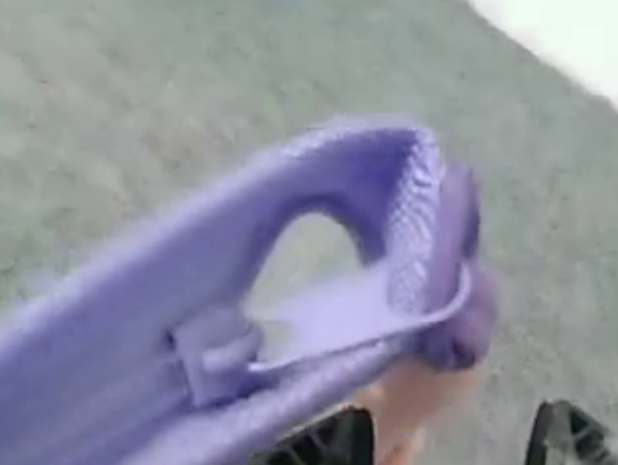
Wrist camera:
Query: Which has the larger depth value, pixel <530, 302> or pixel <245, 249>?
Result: pixel <530, 302>
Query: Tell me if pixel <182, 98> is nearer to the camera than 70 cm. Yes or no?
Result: yes
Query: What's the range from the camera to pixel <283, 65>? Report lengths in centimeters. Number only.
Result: 46.3
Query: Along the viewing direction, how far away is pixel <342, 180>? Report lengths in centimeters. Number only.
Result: 10.3
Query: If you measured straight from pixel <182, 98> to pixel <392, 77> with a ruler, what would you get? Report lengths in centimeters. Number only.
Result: 10.7
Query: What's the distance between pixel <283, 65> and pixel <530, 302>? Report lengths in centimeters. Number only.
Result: 17.6
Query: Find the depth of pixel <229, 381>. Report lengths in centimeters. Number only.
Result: 8.8
